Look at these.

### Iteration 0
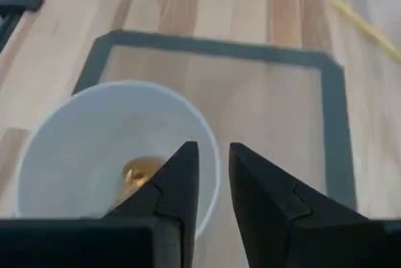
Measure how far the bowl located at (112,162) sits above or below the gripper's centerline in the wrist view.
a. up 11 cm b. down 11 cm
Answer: b.

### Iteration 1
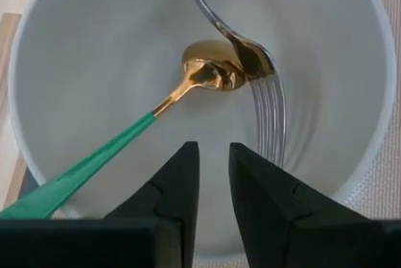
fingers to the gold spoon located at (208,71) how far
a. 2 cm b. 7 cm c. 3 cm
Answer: b.
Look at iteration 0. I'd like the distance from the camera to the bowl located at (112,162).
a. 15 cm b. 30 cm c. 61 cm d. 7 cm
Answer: b.
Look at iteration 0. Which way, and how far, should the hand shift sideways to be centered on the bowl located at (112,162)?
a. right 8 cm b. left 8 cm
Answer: b.
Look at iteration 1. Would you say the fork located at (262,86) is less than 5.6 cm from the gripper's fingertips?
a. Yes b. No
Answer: b.
